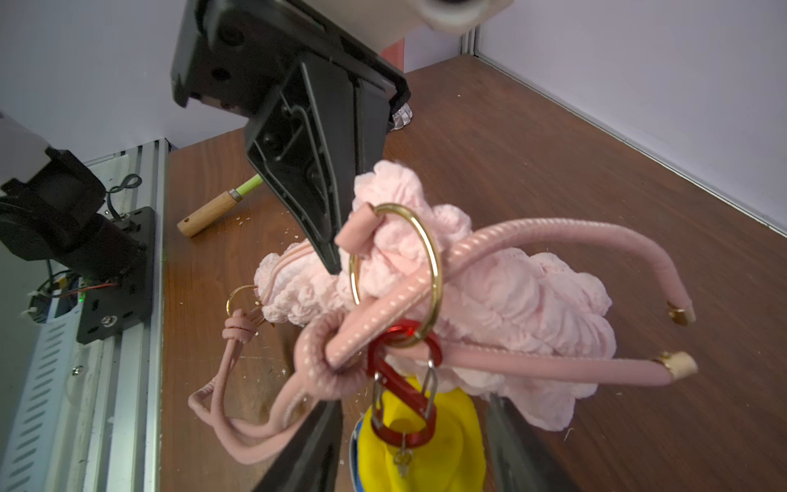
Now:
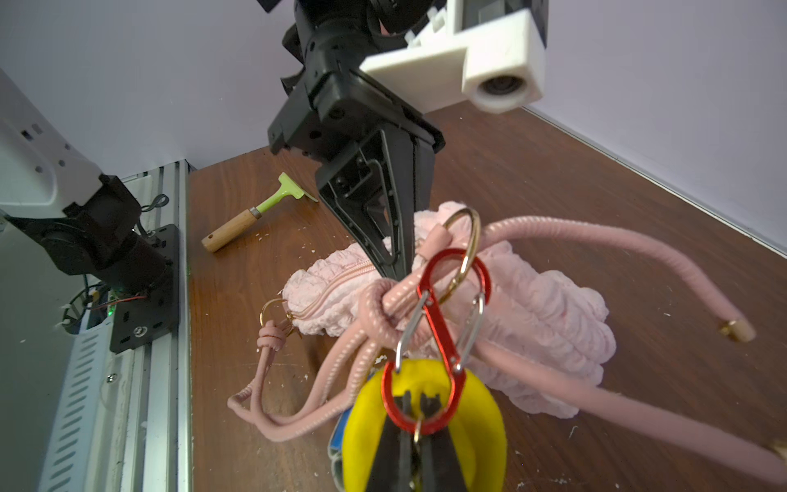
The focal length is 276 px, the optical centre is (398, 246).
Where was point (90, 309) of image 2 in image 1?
[58, 296]
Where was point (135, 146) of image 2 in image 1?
[110, 123]
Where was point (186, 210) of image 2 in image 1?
[164, 192]
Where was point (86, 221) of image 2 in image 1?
[32, 200]
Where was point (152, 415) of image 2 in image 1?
[119, 410]
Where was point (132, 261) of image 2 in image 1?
[98, 246]
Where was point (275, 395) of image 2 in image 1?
[249, 390]
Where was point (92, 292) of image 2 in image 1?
[60, 278]
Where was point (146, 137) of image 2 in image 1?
[121, 112]
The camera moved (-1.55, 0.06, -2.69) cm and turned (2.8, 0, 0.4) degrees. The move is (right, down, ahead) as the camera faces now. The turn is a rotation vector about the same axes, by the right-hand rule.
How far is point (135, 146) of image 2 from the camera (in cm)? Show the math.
In image 1: (110, 123)
Lens distortion: small, but non-square pixels can throw off triangulation
Depth: about 58.0 cm
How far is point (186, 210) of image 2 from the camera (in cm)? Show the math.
In image 1: (164, 192)
Lens distortion: small
Corrected for the turn = (164, 192) rotated by (-2.8, 0, -0.4) degrees = (166, 207)
Shift in x = 166 - 186 = -20 px
Pixels from centre = 166 - 398 = -232 px
Depth = (focal length * move right - pixels from centre * move ahead) / shift = (276 * (-1.55) - (-232) * (-2.69)) / (-20) = (-427.8 - 624.08) / (-20) = -1051.88 / (-20) = 52.6 cm
